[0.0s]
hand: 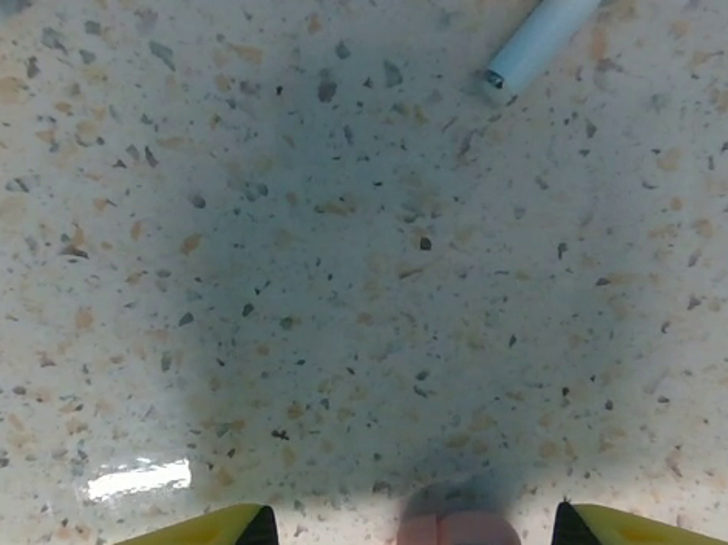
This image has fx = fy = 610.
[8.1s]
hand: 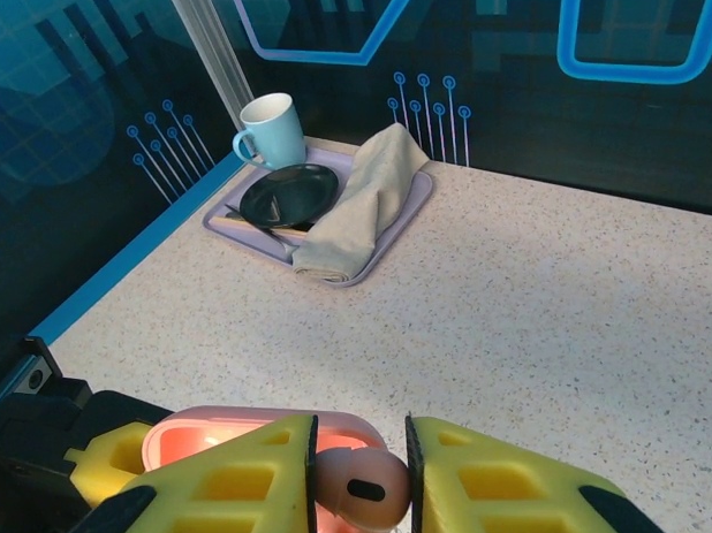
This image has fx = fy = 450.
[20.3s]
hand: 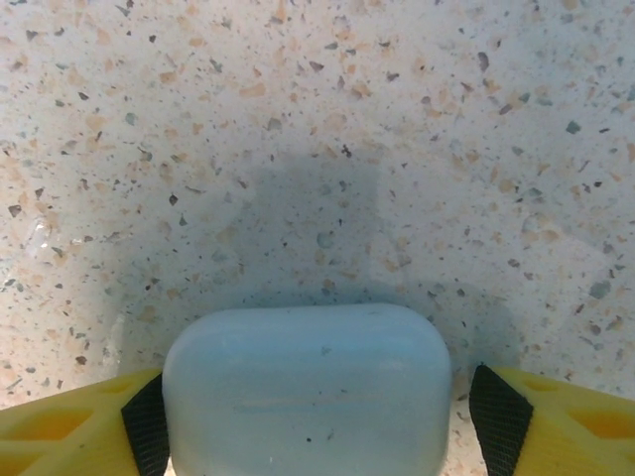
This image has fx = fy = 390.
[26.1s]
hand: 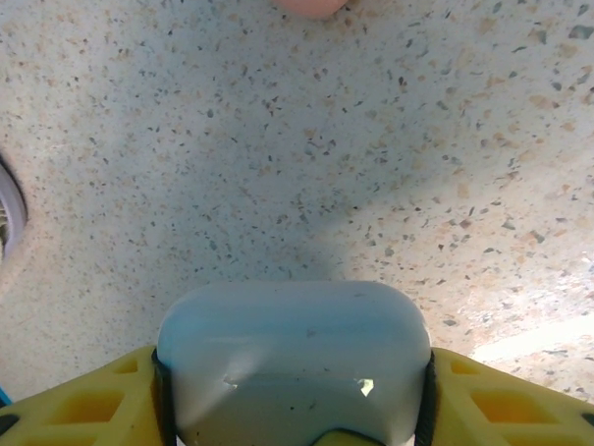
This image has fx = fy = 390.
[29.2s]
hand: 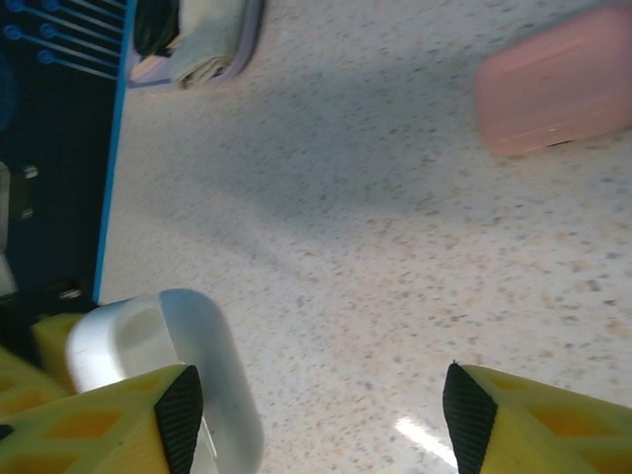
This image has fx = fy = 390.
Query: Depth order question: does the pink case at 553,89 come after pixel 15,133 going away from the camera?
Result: Nope.
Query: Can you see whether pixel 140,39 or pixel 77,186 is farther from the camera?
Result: Pixel 77,186.
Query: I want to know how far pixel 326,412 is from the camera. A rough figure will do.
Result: 24 centimeters.
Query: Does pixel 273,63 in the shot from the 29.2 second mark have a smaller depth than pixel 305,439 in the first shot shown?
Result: Nope.
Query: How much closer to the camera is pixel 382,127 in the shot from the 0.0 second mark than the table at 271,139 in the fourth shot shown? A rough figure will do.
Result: 6 centimeters.
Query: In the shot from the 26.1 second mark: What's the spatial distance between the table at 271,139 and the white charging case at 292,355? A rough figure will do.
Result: 9 centimeters.
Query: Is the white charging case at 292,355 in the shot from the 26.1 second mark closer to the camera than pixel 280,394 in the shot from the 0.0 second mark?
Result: Yep.
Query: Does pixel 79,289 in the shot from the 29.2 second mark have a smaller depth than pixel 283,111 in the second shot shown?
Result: Yep.
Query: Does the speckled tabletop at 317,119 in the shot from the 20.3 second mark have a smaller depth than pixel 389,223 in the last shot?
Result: Yep.
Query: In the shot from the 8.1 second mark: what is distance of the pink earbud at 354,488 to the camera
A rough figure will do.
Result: 8 centimeters.
